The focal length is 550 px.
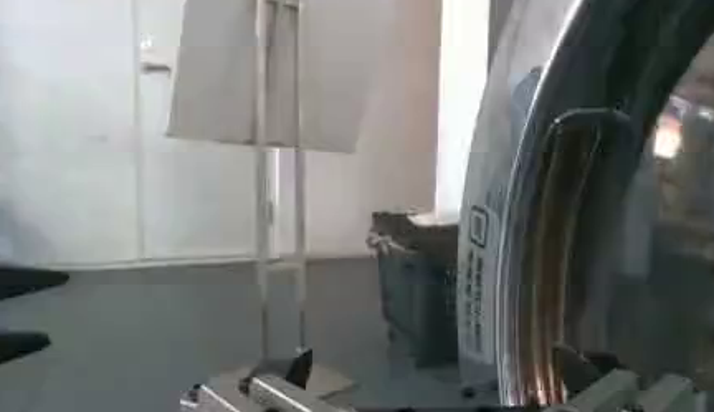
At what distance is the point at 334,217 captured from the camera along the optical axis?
341.2 cm

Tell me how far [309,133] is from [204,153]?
6.042ft

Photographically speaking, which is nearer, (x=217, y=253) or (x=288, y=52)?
(x=288, y=52)

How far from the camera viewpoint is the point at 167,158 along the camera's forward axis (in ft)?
10.46

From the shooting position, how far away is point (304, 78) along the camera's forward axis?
1.49 meters

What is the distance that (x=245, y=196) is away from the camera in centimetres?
329.8

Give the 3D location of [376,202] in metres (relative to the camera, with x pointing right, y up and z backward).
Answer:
(0.127, 0.018, -3.458)

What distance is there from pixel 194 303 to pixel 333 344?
2.796ft

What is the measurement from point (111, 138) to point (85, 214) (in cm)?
43.7

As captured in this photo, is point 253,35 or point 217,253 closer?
point 253,35

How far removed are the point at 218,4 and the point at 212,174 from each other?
2012 millimetres

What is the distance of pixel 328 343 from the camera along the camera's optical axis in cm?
190.6

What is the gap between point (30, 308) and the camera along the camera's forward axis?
2316 millimetres

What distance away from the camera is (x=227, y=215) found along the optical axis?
3288 millimetres

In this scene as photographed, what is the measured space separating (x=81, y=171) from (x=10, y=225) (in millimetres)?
448

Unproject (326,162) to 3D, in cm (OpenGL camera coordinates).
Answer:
(-17.6, 25.6, -337.0)

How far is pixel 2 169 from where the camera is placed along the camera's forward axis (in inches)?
118.93

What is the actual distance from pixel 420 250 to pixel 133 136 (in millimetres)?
2184

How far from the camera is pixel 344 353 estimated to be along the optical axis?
1.81 meters

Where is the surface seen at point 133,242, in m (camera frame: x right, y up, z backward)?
(-1.241, -0.207, -3.181)

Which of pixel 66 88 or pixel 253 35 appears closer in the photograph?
pixel 253 35
